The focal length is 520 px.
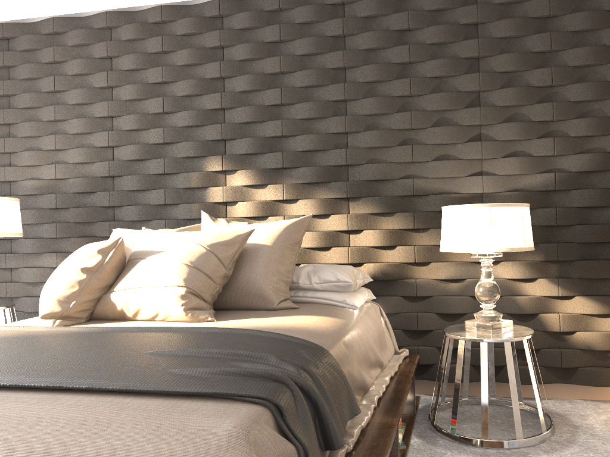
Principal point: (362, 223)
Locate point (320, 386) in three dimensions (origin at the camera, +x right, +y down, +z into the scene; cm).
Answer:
(-13, 49, 157)

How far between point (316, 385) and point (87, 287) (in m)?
1.28

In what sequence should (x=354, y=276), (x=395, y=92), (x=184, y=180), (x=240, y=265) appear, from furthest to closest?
(x=184, y=180) → (x=395, y=92) → (x=354, y=276) → (x=240, y=265)

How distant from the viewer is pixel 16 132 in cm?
362

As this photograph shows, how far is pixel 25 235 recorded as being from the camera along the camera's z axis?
3.59 m

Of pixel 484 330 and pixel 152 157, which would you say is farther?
pixel 152 157

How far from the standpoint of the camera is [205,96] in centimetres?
336

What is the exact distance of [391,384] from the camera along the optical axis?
2.47 metres

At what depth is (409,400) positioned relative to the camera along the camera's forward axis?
8.97 feet

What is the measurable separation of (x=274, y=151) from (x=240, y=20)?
86 centimetres

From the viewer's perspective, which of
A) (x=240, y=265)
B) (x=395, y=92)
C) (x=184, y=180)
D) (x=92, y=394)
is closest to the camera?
(x=92, y=394)

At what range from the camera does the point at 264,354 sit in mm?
1568

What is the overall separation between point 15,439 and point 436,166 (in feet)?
7.88

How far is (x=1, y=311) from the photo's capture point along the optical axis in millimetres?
3018

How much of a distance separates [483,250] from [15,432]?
6.11 feet

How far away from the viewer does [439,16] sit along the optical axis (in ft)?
10.2

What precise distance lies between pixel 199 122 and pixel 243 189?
515 mm

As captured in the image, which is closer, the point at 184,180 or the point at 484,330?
the point at 484,330

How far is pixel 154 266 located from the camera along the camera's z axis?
229 cm

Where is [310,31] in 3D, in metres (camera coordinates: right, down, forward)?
(-0.33, -1.19, 3.25)

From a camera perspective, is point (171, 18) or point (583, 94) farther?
point (171, 18)

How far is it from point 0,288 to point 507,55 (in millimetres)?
3653

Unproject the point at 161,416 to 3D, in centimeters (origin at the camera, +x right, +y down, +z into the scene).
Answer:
(-46, 44, 120)
